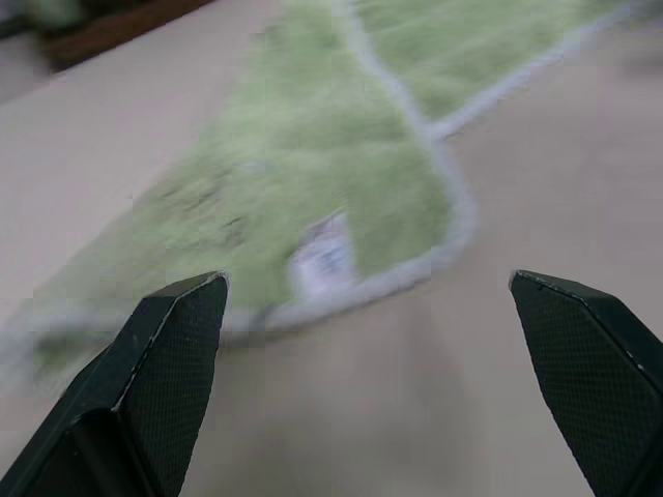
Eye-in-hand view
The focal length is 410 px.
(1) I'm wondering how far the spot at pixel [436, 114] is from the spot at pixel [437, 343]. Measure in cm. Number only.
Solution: 13.1
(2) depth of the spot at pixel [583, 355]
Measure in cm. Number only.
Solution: 7.3
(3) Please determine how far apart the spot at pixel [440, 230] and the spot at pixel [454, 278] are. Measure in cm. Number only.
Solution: 2.4
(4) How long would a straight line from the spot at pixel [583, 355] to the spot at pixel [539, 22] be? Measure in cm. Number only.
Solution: 25.8
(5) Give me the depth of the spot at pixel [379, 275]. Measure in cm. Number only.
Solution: 16.0
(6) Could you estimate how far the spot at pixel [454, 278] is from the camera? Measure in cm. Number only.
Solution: 15.4
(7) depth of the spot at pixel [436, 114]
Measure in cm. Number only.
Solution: 21.6
